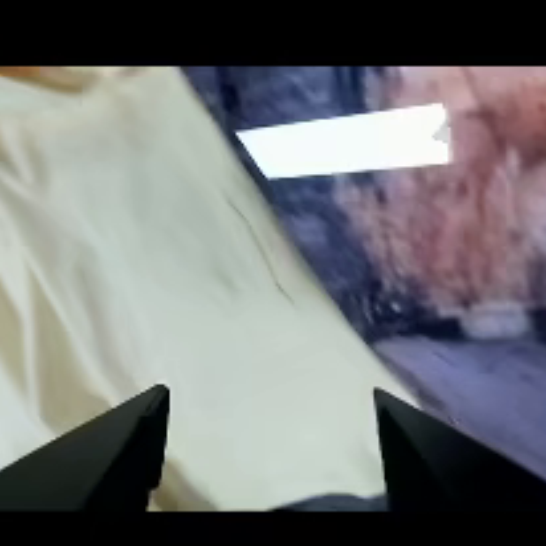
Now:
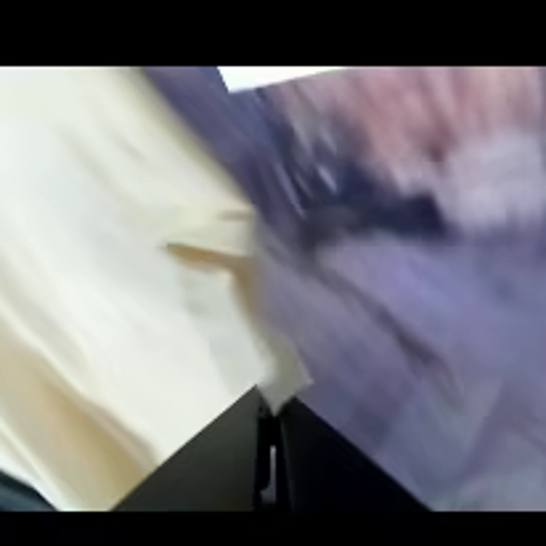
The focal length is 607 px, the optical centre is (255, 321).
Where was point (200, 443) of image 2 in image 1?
on the gripper
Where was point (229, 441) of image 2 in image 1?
on the gripper
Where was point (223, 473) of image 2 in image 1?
on the gripper
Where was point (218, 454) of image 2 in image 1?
on the gripper
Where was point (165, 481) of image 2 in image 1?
on the gripper
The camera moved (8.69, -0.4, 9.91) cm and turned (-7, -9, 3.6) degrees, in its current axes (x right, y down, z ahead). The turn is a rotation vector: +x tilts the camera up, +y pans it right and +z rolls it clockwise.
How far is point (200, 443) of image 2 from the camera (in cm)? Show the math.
Same point in image 1: it moves with the camera, so can't triangulate
Depth: about 12.6 cm
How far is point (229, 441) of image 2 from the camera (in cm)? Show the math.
Same point in image 1: it moves with the camera, so can't triangulate
Depth: about 12.6 cm
